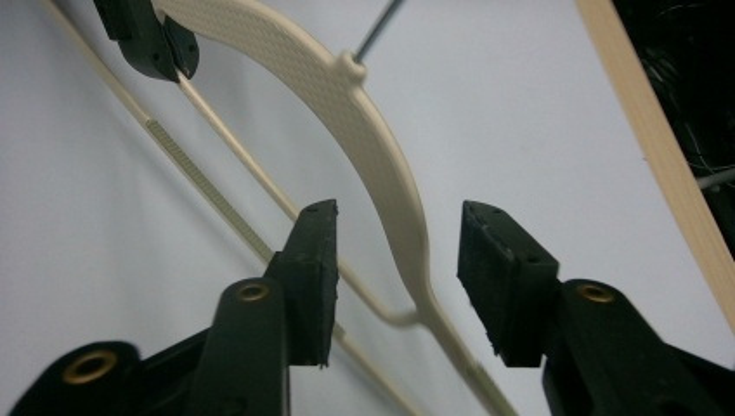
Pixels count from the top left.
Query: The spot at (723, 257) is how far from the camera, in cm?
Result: 36.6 centimetres
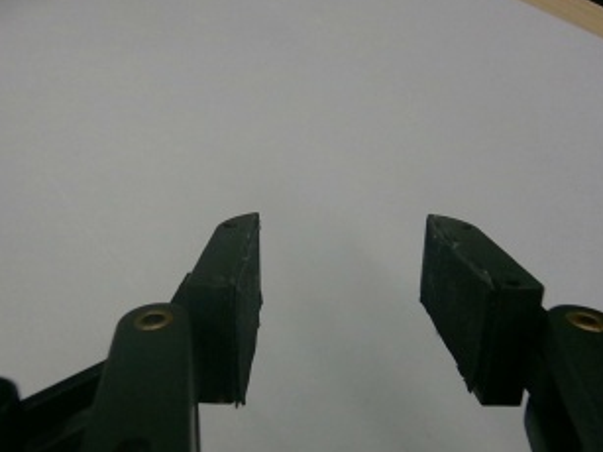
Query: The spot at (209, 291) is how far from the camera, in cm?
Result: 7.4 centimetres
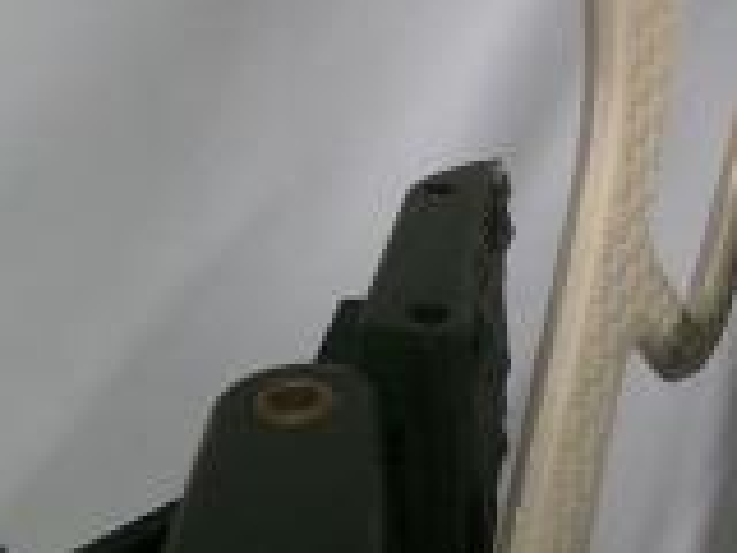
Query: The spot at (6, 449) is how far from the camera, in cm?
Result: 13.5 centimetres
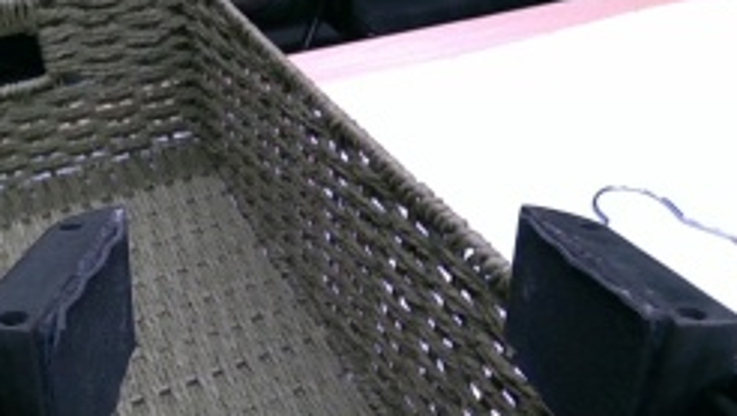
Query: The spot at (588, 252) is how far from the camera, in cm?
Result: 9.6 centimetres
